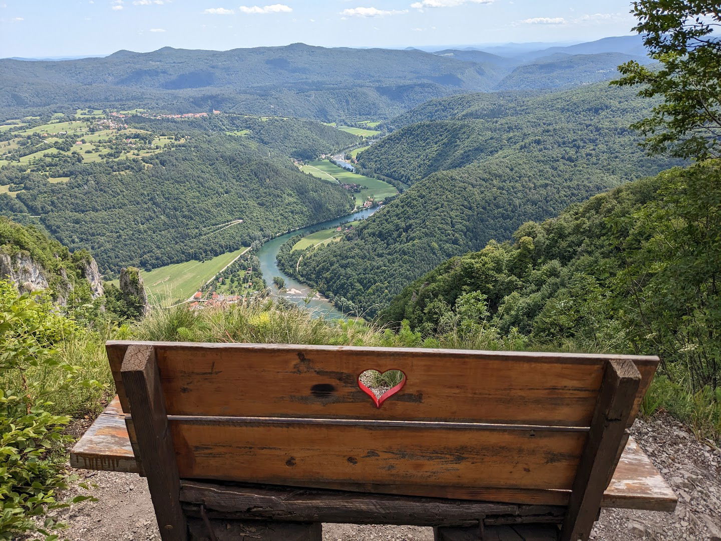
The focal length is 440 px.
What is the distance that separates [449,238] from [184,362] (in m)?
51.8

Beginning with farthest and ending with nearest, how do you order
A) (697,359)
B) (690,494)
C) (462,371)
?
1. (697,359)
2. (690,494)
3. (462,371)

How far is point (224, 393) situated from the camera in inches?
43.7

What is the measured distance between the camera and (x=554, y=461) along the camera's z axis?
116cm

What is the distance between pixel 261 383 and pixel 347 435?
10.3 inches

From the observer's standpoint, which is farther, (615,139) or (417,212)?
(615,139)

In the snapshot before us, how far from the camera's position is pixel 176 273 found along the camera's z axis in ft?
203

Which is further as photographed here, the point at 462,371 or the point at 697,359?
the point at 697,359

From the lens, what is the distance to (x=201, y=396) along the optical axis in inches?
44.0

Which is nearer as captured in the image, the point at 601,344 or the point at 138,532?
the point at 138,532

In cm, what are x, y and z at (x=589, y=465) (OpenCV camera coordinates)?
(58, 49, 111)

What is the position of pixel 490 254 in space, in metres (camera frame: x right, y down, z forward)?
(5.96, -0.74, 20.23)

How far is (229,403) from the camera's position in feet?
3.68

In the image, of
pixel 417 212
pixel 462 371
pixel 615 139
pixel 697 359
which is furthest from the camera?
pixel 615 139

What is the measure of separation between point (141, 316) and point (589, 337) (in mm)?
3918

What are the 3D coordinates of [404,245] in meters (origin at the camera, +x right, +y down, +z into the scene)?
(5.25, -2.93, 52.41)

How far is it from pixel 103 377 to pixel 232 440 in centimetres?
184

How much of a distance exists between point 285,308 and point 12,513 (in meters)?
2.22

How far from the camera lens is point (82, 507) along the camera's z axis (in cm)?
184

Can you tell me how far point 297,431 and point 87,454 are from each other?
0.76 metres

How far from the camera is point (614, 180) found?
180 ft

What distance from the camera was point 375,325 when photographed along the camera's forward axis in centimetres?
410

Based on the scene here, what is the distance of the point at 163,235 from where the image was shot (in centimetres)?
7475
